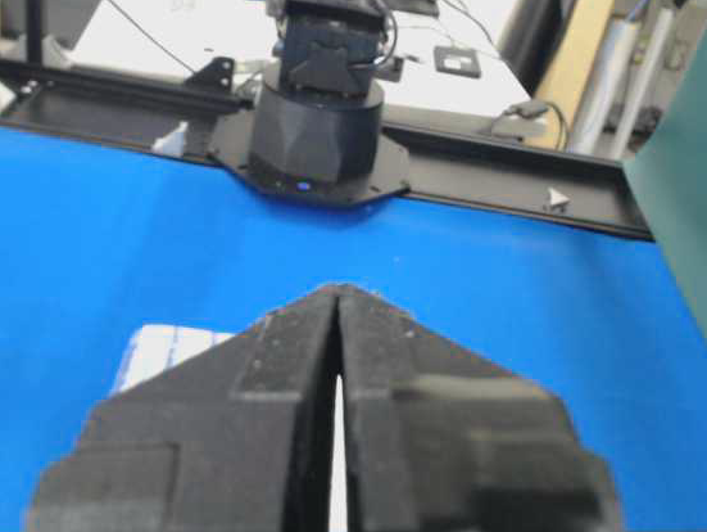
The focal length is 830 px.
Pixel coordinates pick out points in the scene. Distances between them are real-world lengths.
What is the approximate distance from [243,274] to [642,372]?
1.041 feet

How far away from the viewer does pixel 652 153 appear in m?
0.82

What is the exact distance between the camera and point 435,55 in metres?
1.26

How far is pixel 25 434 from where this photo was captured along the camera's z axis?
486 millimetres

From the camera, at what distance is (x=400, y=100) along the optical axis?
1.08 meters

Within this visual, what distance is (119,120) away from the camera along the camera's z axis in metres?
0.88

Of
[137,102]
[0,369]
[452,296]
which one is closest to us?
[0,369]

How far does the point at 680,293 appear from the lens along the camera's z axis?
75.6cm

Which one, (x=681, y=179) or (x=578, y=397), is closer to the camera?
(x=578, y=397)

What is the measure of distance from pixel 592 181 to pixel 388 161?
25.6cm

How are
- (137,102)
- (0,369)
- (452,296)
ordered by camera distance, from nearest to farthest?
(0,369) < (452,296) < (137,102)

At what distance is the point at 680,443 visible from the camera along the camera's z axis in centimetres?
57.6

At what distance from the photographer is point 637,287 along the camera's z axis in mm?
750

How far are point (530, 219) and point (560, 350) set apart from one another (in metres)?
0.22

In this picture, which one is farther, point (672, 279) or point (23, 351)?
point (672, 279)

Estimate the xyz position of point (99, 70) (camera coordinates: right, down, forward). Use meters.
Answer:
(-0.291, -0.224, 0.952)

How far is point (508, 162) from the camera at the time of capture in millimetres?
949

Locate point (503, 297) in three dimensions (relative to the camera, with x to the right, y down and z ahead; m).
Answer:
(0.125, 0.026, 0.697)

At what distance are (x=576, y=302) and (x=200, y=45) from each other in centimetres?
65.3

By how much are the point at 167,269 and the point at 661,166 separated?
0.47 metres

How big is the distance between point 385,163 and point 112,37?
0.47 metres

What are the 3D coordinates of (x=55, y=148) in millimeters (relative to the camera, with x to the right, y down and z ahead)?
(-281, -111, 784)
